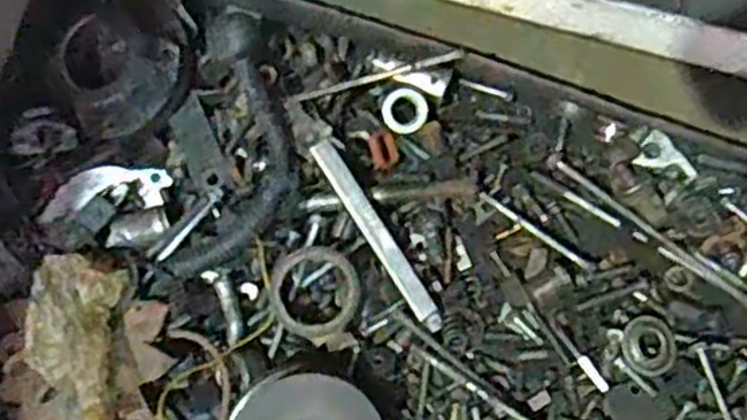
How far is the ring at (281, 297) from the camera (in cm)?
46.7
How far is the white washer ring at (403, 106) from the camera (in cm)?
50.9
